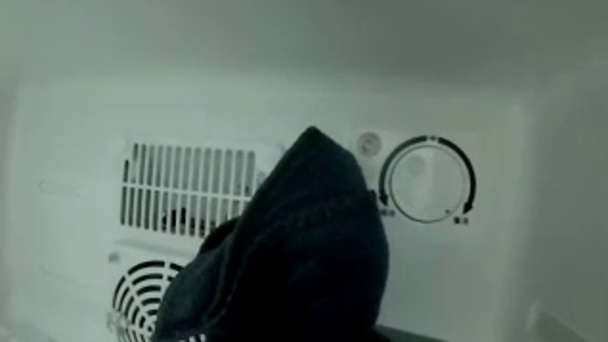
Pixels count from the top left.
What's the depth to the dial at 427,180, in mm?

approximately 126mm

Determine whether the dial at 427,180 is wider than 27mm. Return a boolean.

true

